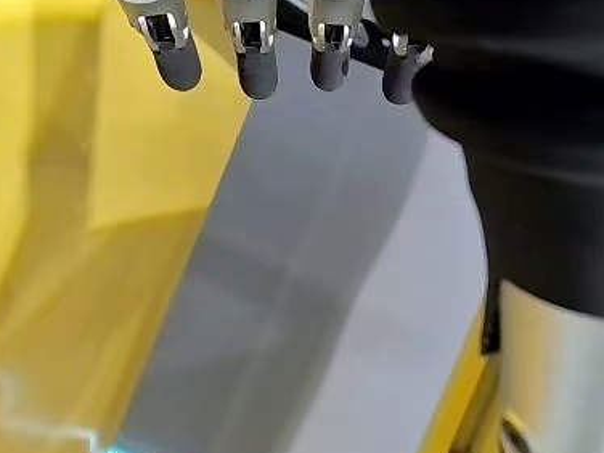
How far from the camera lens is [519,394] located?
0.234 feet

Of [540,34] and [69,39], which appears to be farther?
[69,39]

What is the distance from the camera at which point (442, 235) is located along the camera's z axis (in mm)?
774

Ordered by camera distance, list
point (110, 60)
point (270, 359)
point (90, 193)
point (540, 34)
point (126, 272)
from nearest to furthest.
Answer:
point (540, 34) < point (110, 60) < point (90, 193) < point (126, 272) < point (270, 359)

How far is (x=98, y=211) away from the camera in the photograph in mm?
321

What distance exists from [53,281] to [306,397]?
1.838 ft

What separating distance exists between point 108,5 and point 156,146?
0.421ft

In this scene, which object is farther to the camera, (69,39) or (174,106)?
(174,106)

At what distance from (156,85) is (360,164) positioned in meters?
0.472

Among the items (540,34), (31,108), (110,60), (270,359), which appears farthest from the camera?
(270,359)

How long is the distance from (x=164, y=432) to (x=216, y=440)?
8.1 centimetres

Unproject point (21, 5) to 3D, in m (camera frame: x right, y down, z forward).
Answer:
(-0.116, -0.091, 0.199)

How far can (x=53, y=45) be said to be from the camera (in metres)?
0.225

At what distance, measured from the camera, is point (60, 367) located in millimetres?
352

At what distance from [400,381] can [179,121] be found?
572 mm

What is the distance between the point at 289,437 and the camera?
2.608ft

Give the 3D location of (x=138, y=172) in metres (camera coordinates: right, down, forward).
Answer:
(-0.116, -0.039, 0.351)

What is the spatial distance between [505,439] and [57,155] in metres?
0.250

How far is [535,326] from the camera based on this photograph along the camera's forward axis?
65 mm

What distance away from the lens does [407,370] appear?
0.789 m

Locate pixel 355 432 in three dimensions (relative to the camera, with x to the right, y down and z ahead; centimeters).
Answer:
(8.1, 31.5, 79.5)

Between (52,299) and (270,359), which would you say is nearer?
(52,299)

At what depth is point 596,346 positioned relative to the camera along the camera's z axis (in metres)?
0.061
